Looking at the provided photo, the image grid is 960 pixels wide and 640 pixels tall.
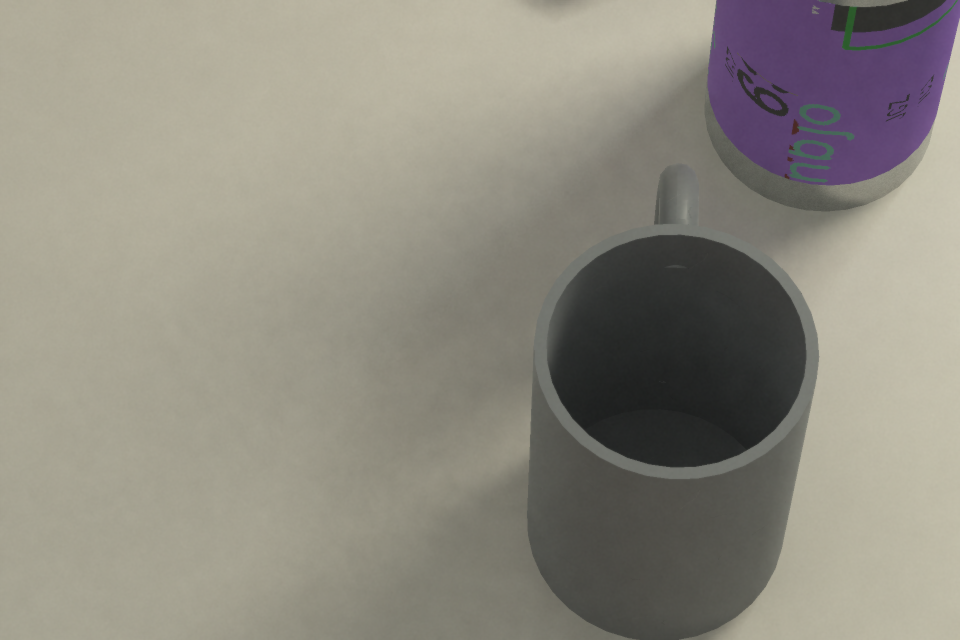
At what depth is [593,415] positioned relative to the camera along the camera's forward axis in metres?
0.927

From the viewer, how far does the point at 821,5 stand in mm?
873

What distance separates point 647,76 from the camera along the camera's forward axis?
0.986 metres

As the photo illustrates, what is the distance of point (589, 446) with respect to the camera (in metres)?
0.820

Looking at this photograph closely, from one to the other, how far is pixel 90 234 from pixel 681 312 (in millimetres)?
179

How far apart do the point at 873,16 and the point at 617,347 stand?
10.7cm

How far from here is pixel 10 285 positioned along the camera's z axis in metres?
0.955

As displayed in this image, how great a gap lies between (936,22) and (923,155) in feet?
0.281

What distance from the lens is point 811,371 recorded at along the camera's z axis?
830 mm

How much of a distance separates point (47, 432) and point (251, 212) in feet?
0.280

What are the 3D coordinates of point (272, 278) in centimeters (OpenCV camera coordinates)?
(-5.7, -1.1, 95.6)

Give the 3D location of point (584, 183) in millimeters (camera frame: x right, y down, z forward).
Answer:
(29, -38, 970)

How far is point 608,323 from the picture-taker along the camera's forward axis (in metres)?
0.881

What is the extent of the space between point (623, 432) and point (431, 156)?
0.332 ft

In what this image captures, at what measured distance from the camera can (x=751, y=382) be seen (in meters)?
0.896

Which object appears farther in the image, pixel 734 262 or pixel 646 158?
pixel 646 158

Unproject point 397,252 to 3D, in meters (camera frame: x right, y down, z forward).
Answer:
(-0.023, -0.019, 0.960)

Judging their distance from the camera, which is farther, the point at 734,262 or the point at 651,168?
the point at 651,168

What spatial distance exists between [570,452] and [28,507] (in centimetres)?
17.1

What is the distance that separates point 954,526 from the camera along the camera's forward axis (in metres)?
0.923

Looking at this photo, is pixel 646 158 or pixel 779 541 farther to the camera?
pixel 646 158
